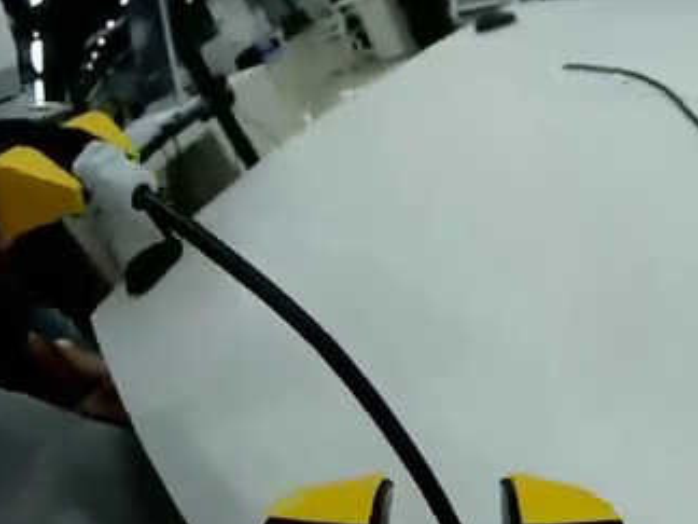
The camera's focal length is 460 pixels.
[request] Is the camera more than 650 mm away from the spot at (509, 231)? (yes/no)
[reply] no
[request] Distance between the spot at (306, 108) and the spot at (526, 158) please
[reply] 3931 mm
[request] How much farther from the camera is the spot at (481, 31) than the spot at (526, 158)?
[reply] 479 mm
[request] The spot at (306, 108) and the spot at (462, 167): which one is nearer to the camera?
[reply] the spot at (462, 167)
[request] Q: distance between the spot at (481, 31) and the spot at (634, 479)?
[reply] 960 mm
